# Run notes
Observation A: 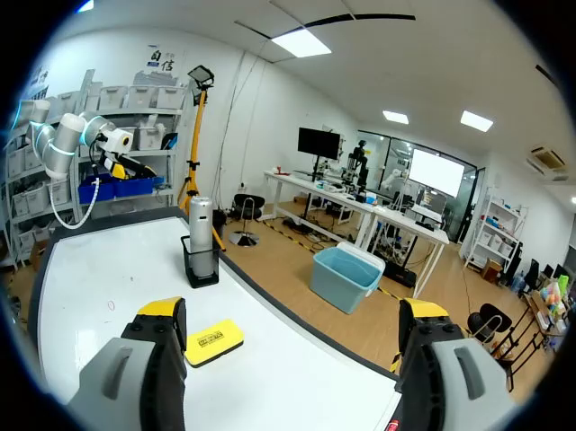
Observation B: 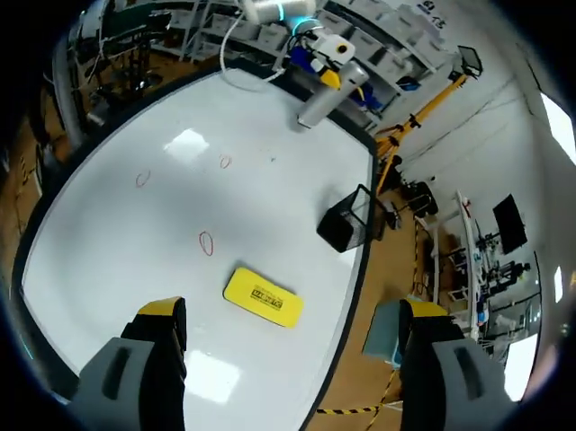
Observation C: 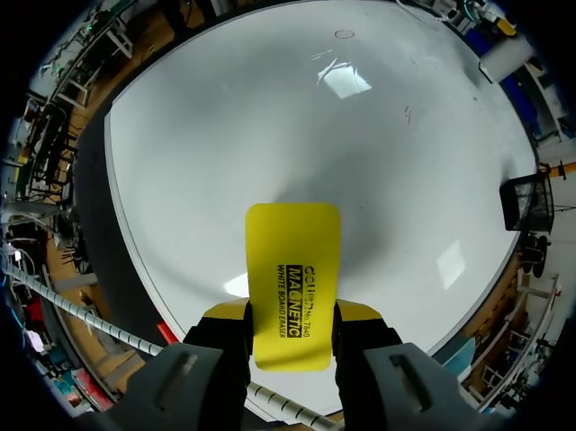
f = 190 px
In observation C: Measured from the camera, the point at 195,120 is 0.16 m away.
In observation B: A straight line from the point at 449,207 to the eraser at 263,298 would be 3.48 m long.
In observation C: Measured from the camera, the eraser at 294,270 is 0.09 m away.
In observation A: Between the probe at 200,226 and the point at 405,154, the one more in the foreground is the probe at 200,226.
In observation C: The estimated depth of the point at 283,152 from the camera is 0.16 m.
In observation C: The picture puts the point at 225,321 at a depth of 0.07 m.
